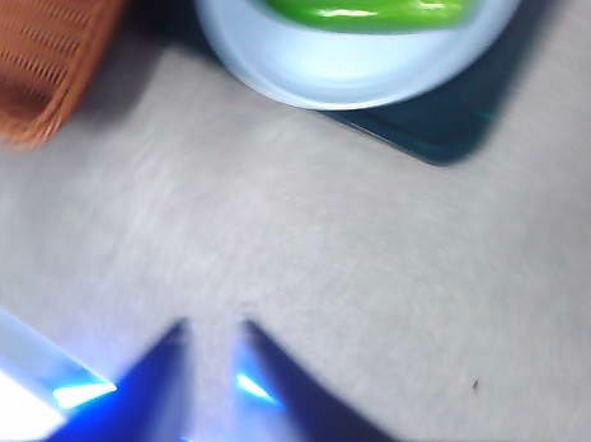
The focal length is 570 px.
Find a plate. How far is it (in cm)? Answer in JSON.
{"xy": [299, 65], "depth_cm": 39.2}
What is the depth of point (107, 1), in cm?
38.2
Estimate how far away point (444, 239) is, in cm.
35.9
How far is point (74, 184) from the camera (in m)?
0.447
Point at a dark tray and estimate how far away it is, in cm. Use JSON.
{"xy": [440, 125], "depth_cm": 36.3}
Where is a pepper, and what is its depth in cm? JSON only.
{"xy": [440, 0], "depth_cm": 33.8}
